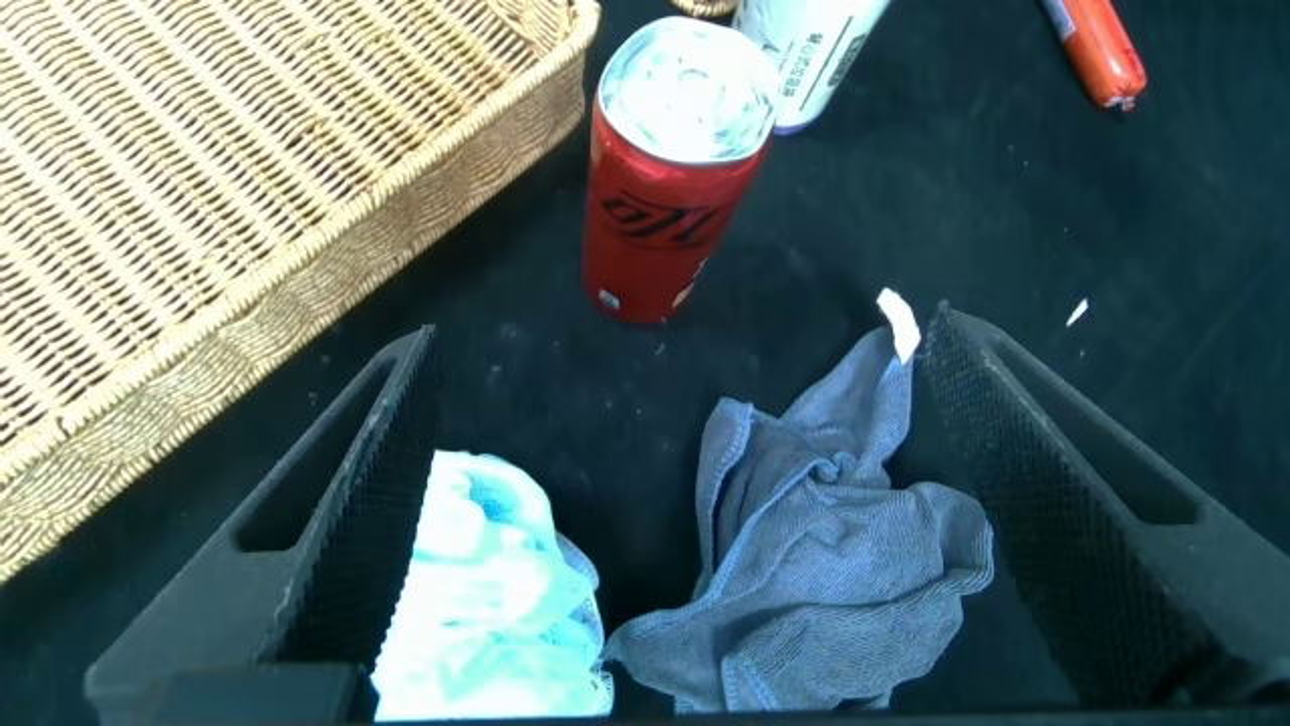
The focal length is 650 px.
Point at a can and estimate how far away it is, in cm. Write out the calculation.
Location: (668, 172)
Endpoints: (592, 151), (744, 192)
Apparent span = √((744 − 592)² + (192 − 151)²) = 157 px
Real span ≈ 5.0 cm
Distance = focal length × real span / apparent span = 650 × 5.0 / 157 = 20.7 cm
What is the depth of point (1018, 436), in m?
0.093
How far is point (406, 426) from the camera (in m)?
0.099
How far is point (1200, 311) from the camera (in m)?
0.369
